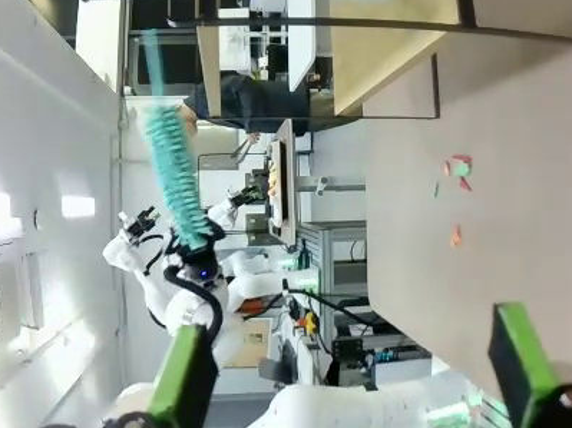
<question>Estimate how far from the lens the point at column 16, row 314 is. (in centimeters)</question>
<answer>340.7 centimeters</answer>
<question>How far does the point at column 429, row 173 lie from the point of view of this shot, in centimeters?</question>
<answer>86.0 centimeters</answer>
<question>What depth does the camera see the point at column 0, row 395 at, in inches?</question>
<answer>117.4 inches</answer>
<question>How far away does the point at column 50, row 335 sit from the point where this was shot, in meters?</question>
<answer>4.081 meters</answer>
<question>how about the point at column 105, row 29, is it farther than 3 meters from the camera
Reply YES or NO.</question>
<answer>YES</answer>
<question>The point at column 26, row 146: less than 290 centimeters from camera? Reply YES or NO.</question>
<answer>NO</answer>
